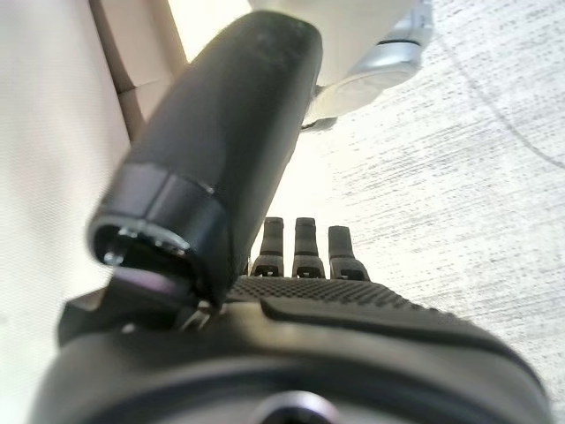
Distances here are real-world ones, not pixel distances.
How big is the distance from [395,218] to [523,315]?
11.81 inches

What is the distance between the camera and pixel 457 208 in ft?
1.62

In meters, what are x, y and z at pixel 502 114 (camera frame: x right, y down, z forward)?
(0.414, -0.165, 0.455)

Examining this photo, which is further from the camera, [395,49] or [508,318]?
[508,318]

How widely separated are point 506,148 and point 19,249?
0.72 meters

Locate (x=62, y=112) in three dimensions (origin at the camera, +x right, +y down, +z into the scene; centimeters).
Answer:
(-23.6, -11.8, 32.2)

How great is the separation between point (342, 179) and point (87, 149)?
1.418 ft

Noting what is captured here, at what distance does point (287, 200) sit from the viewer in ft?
1.93

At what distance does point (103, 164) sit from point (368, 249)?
492mm

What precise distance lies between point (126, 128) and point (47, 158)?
10.4 cm

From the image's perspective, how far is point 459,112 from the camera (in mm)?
468

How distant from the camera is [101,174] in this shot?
0.34 meters

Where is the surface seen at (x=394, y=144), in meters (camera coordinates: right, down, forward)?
(0.250, -0.124, 0.501)

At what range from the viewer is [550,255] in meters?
0.47

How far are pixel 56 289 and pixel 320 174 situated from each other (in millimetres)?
464

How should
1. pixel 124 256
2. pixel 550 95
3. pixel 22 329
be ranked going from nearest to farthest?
1. pixel 124 256
2. pixel 22 329
3. pixel 550 95

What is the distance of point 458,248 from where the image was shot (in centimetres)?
50.6

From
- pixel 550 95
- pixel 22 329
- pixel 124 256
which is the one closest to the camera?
pixel 124 256

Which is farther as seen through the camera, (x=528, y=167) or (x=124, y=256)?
(x=528, y=167)

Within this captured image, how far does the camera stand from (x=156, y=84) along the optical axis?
40.9cm

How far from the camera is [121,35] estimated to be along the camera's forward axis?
386 millimetres

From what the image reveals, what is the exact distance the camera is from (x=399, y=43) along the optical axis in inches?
13.44

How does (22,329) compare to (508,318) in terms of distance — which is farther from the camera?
(508,318)
